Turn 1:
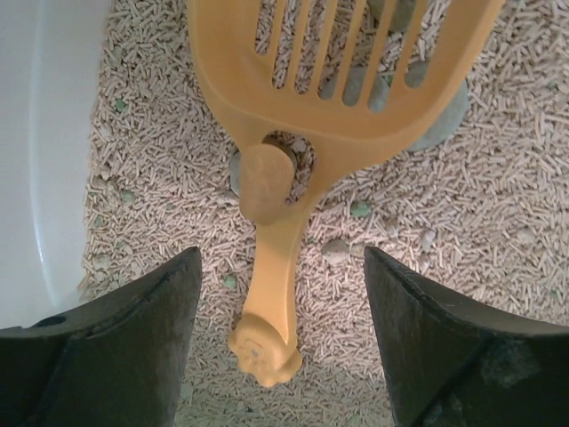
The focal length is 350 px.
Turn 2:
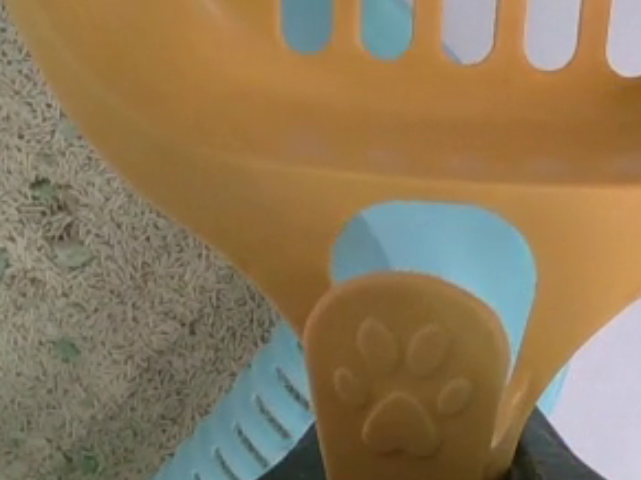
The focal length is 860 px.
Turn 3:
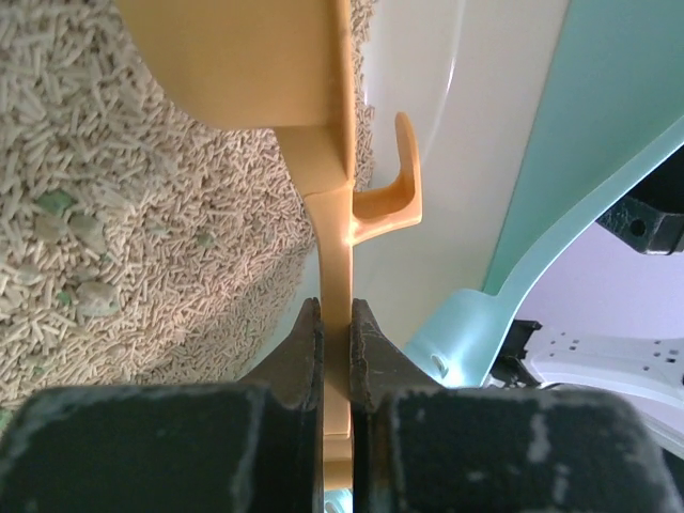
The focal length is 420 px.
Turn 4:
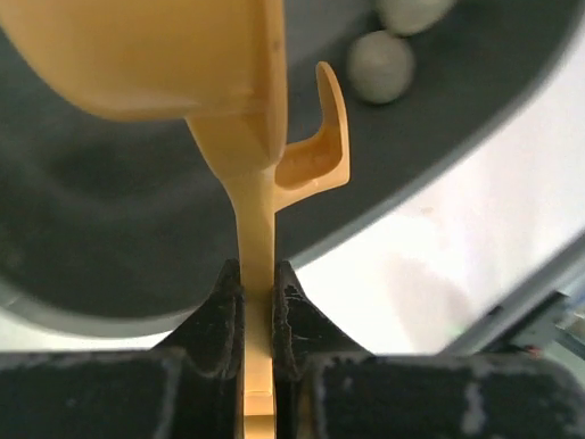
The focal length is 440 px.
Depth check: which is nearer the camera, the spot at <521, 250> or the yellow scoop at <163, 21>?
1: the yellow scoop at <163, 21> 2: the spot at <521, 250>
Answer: 1
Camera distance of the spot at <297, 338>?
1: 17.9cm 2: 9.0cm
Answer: 2
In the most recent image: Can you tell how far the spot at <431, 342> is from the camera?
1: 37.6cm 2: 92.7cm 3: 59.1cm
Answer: 1
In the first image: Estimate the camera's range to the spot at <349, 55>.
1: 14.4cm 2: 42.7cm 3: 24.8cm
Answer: 1
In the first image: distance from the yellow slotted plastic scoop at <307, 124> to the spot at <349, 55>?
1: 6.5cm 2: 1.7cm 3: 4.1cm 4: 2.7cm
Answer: 3
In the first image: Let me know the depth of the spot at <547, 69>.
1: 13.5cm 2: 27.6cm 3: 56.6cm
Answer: 1
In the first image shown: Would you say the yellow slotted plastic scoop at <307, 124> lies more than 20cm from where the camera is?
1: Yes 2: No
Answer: 2
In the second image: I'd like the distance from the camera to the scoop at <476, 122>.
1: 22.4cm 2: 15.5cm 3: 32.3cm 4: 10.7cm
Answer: 4
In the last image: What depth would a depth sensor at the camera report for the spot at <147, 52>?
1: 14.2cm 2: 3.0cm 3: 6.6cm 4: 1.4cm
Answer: 3
